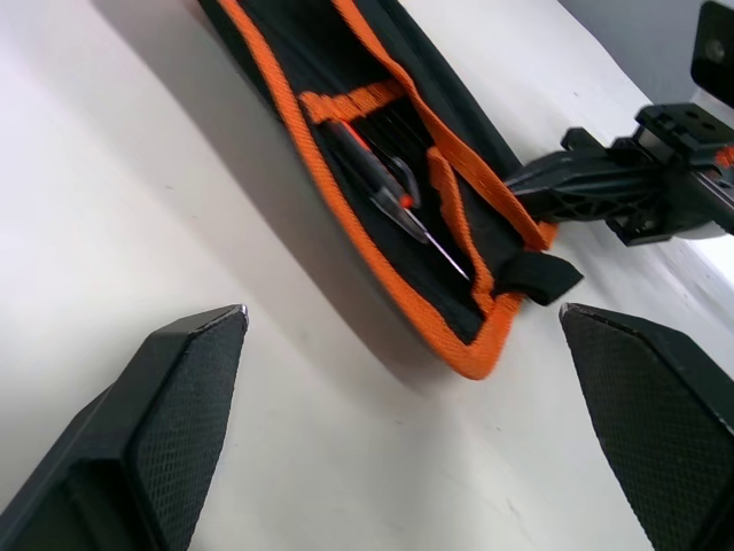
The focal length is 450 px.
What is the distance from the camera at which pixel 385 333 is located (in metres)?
0.133

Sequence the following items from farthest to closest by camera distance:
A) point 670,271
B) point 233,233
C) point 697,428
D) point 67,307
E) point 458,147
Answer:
1. point 670,271
2. point 458,147
3. point 233,233
4. point 67,307
5. point 697,428

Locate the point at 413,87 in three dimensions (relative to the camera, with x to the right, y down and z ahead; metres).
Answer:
(0.019, -0.077, 0.185)

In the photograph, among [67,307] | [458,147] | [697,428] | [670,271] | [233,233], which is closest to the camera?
[697,428]

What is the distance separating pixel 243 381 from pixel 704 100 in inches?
9.30

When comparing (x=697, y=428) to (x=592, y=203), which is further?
(x=592, y=203)

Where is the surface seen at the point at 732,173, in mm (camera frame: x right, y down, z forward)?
(161, -44, 196)

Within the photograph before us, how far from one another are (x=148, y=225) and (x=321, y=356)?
55 millimetres

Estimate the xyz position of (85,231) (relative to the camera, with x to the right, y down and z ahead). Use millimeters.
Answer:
(-65, -10, 103)

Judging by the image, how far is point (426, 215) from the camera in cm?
16.4

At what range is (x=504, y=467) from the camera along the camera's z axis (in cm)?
12.8

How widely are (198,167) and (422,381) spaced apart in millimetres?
90

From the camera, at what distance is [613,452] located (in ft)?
0.265

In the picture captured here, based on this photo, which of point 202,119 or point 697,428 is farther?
point 202,119

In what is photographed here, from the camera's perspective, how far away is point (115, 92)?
13.1 centimetres

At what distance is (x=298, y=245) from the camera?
5.28 inches

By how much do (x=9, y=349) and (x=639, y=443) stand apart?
113mm

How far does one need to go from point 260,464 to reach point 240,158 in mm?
91

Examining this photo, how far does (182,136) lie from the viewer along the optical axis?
13.4cm

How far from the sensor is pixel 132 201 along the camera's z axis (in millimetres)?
114

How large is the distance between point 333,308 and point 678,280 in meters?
0.265

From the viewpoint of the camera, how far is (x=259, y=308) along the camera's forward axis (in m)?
0.115
